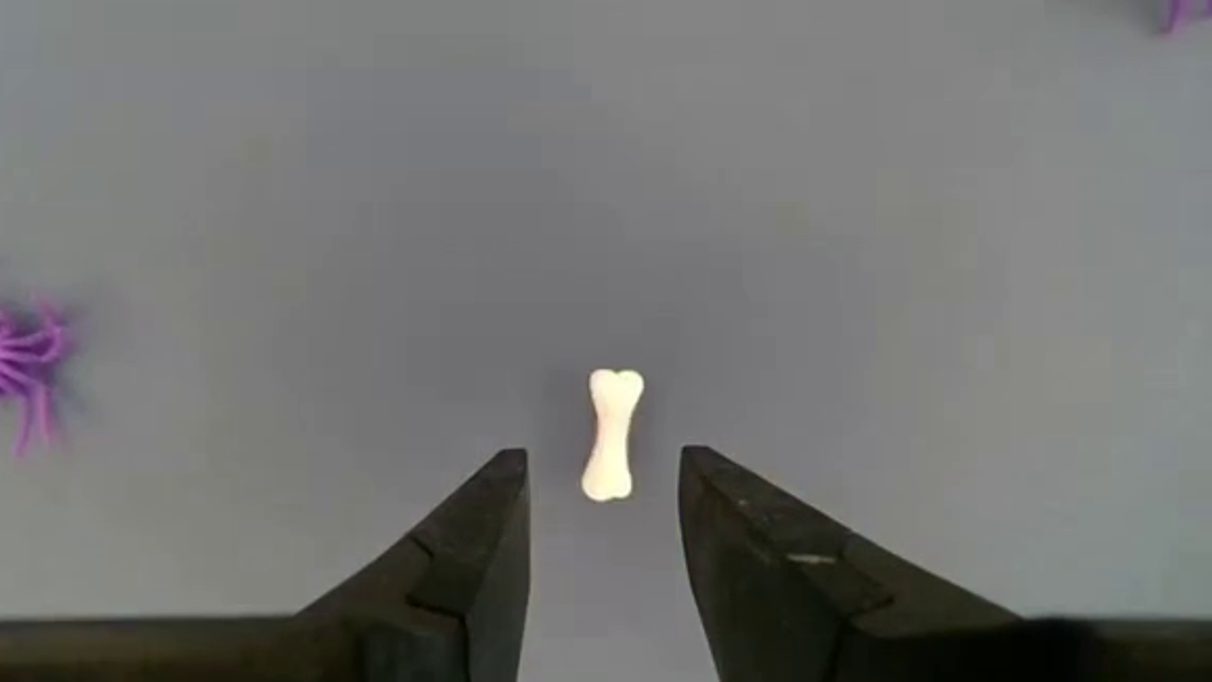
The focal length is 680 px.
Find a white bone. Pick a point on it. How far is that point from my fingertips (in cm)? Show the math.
Where the fingertips would meet: pixel (605, 495), depth ≈ 10.9 cm
White bone: pixel (617, 387), depth ≈ 12.4 cm
Forward = object depth − fingertip depth = 12.4 − 10.9 = 1.5 cm
Right of the fingertips ≈ 0.4 cm
Down from the fingertips ≈ -1.7 cm
Straight-line distance = √(forward² + right² + down²) = √(1.5² + 0.4² + (-1.7)²) = 2.3 cm
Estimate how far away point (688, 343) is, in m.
0.123
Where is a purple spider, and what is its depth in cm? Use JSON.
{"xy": [3, 359], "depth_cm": 11.7}
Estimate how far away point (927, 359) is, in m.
0.127
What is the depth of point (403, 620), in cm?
5.9
